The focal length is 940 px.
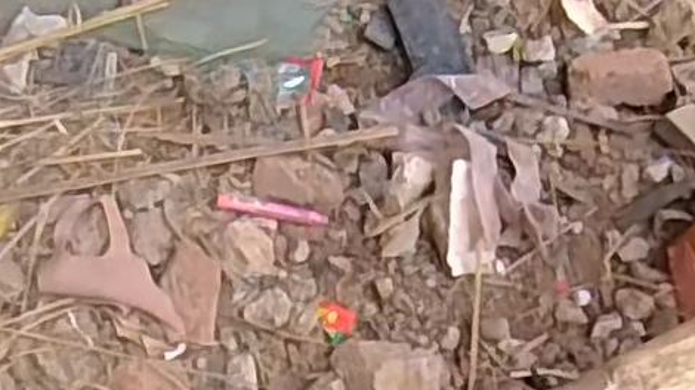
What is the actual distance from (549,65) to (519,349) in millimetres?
310

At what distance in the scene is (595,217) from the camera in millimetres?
850

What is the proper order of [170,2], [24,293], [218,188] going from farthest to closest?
1. [170,2]
2. [218,188]
3. [24,293]

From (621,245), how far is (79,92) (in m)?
0.50

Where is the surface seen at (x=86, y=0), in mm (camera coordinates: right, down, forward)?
(-250, -186, 891)

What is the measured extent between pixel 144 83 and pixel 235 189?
13.7 centimetres

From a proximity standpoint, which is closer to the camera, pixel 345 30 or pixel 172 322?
pixel 172 322

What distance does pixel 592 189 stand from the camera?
2.851 feet

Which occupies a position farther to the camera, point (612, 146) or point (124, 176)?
point (612, 146)

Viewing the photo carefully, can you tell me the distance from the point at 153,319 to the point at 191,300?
0.04m

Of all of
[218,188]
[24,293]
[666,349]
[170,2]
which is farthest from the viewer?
[170,2]

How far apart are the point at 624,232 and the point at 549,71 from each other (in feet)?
0.61

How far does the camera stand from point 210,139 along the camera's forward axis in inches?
32.75

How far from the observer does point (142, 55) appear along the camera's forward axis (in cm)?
86.7

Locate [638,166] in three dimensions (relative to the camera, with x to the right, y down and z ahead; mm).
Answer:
(262, -26, 879)

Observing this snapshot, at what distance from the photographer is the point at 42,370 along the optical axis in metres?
0.70

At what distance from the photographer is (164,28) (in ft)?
2.89

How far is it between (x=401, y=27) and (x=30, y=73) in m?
0.36

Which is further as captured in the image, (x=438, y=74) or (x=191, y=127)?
(x=438, y=74)

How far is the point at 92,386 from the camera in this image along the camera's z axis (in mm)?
699

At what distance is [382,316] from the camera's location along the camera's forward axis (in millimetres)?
788

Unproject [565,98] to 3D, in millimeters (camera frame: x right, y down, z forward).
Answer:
(210, -94, 935)

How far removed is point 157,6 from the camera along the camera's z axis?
2.931 ft
